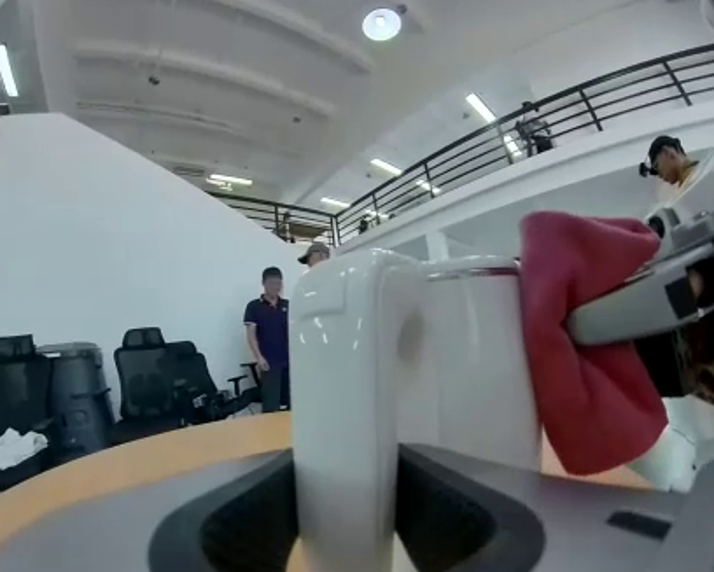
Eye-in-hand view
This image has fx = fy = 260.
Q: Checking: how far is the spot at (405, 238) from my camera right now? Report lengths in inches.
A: 181.0 in
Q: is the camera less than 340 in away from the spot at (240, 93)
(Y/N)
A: Y
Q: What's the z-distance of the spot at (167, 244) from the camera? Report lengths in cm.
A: 238.7 cm
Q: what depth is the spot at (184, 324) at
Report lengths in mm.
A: 2351 mm
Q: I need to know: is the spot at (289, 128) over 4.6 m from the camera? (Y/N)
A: Y
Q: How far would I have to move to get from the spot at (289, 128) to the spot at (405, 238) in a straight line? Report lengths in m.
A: 4.214 m
